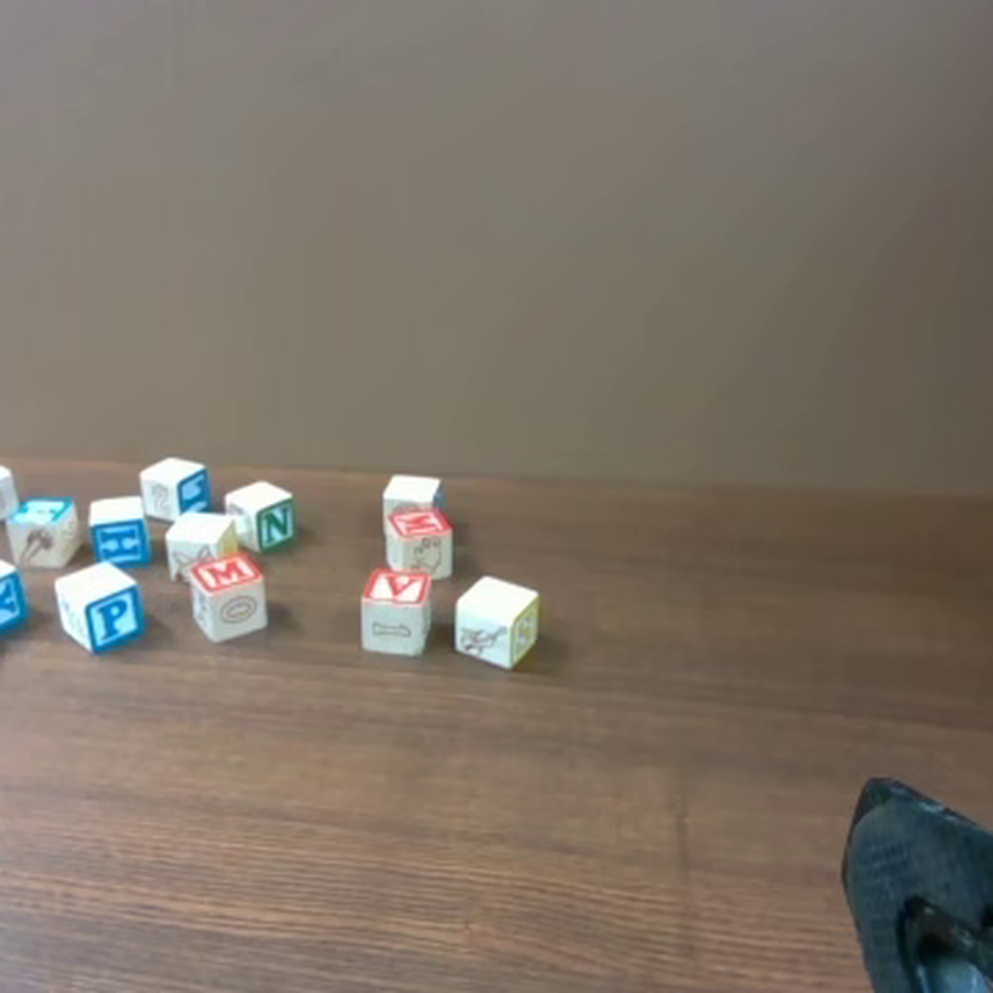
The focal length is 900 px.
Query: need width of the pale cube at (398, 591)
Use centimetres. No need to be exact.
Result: 3
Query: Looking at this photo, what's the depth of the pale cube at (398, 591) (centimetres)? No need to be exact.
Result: 44
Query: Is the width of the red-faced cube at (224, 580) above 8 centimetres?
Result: no
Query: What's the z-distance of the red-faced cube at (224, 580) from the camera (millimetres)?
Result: 446
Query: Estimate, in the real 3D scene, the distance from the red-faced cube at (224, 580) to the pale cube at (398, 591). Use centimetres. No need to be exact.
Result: 9
